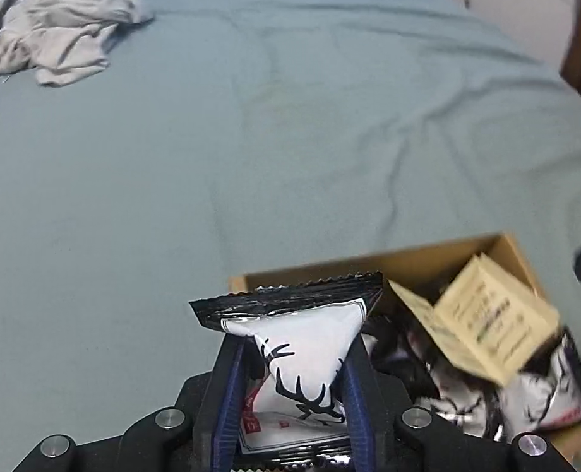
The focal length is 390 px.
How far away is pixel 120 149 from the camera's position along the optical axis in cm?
36.8

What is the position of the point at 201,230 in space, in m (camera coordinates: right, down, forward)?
(-0.072, -0.005, 0.307)

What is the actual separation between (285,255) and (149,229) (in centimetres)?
11.4

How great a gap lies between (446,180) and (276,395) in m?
0.313

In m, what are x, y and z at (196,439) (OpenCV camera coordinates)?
(-0.019, 0.042, 0.070)

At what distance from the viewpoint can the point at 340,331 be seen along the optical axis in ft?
0.367

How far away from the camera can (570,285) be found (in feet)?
0.938

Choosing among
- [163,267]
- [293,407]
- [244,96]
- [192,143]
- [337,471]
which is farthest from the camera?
[244,96]

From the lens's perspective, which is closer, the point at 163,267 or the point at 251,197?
the point at 163,267

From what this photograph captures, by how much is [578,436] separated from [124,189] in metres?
0.387

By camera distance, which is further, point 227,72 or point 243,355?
point 227,72

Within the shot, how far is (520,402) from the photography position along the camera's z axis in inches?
6.48

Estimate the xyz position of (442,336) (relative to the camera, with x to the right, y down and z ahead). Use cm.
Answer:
(7.7, 5.0, 18.2)

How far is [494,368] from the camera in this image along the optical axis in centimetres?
17.9

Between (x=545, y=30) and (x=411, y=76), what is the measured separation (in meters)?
0.955

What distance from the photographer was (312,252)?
29.8 cm

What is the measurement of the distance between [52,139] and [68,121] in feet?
0.115

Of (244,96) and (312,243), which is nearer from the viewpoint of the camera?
(312,243)

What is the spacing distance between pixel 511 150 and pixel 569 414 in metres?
0.330

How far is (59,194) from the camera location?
1.077 ft

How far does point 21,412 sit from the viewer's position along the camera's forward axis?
0.670 feet

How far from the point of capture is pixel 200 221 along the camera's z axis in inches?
12.30

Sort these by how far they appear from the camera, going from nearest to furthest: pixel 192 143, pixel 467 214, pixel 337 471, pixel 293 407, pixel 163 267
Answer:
pixel 293 407, pixel 337 471, pixel 163 267, pixel 467 214, pixel 192 143
